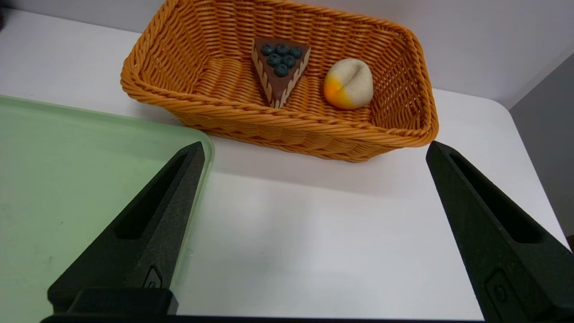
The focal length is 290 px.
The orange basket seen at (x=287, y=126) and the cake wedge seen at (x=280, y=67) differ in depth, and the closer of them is the orange basket.
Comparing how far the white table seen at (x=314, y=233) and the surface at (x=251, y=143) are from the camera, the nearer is the white table seen at (x=314, y=233).
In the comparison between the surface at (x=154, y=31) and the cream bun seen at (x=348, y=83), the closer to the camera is the surface at (x=154, y=31).
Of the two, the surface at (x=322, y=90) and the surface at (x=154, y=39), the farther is the surface at (x=322, y=90).
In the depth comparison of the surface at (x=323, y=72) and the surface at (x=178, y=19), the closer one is the surface at (x=178, y=19).
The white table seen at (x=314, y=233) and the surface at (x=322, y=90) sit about 197 mm from each other.
